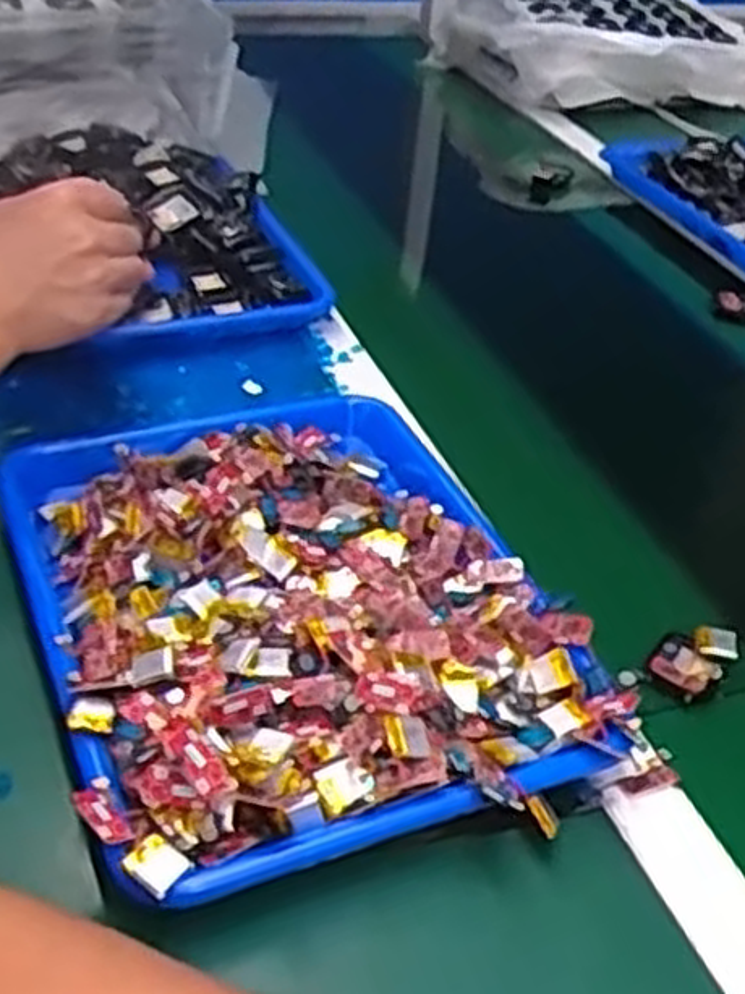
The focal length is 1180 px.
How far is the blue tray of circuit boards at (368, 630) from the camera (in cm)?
61.8
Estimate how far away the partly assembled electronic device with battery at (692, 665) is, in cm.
63.9
